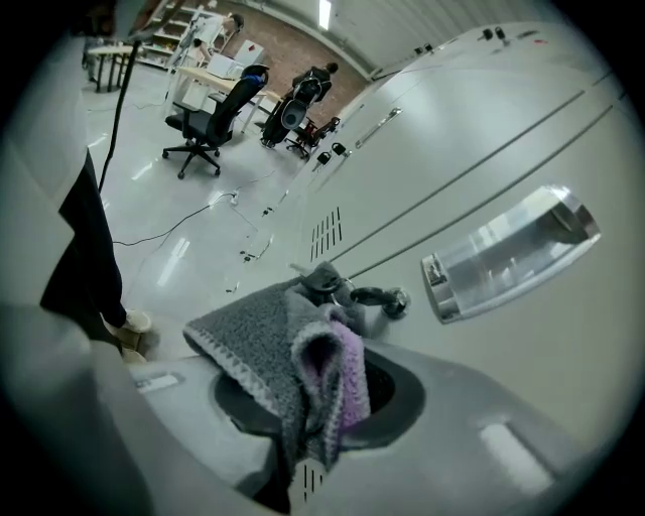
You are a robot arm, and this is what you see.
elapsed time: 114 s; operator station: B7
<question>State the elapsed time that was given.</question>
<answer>114 s</answer>
<question>Find which of pixel (x=261, y=178) and pixel (x=402, y=156) lies farther from the camera. Answer in a sentence.</question>
<answer>When pixel (x=261, y=178) and pixel (x=402, y=156) are compared by camera distance, the farther is pixel (x=261, y=178).</answer>
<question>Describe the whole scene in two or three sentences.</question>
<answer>A wide-angle, tilted view shows a fuzzy cloth held against a light-coloured cabinet with a clear and silver handle, vent slots and locks. A person in dark trousers and light shoes stands on the left, and cables lie on the glossy floor. Black office chairs, desks and a brick wall are visible in the background.</answer>
<question>What is the distance between the camera and pixel (x=363, y=268), in meters? Answer in a sentence.</question>
<answer>The estimated depth of pixel (x=363, y=268) from the camera is 0.133 m.</answer>
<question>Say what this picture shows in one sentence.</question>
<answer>A gripper holds a grey and purple cloth next to a pale cabinet with a shiny handle, in a room with office chairs and desks.</answer>
<question>More than 2 m between the camera and pixel (x=214, y=274)? Return a boolean.</question>
<answer>False</answer>
<question>What's the distance from my viewpoint to the keyed lock at (x=381, y=297), in meters? Answer in a sentence.</question>
<answer>The z-distance from the camera to the keyed lock at (x=381, y=297) is 0.099 m.</answer>
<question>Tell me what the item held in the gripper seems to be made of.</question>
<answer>It seems to be made of soft, fluffy fabric.</answer>
